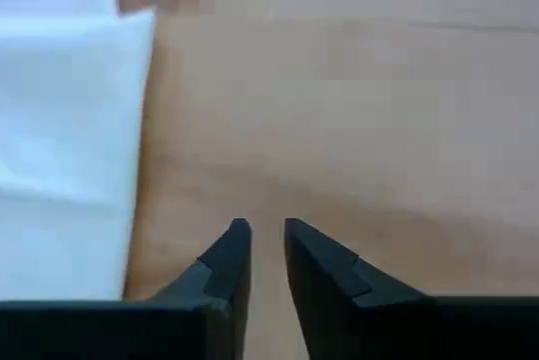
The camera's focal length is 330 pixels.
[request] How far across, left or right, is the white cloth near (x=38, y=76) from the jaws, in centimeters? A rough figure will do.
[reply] 16 to the left
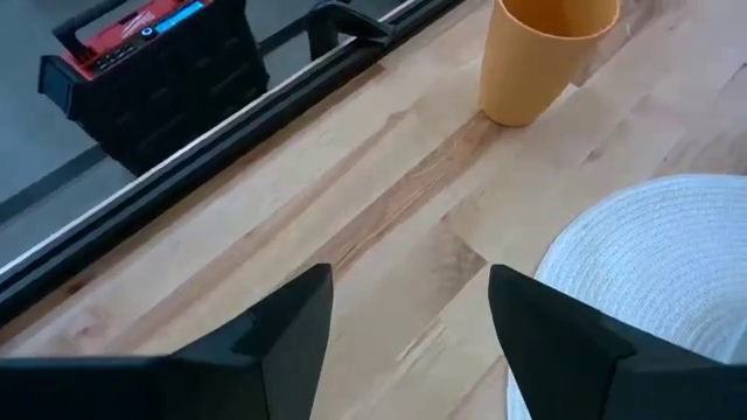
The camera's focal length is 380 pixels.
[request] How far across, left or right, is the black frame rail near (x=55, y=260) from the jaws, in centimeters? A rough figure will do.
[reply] 23 to the left
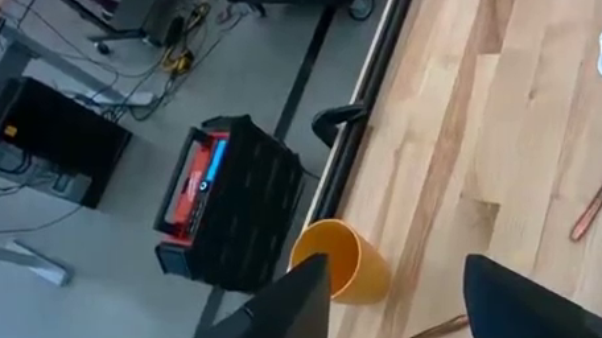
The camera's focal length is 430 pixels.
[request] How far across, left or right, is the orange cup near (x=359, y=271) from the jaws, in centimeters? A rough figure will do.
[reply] 1 to the left
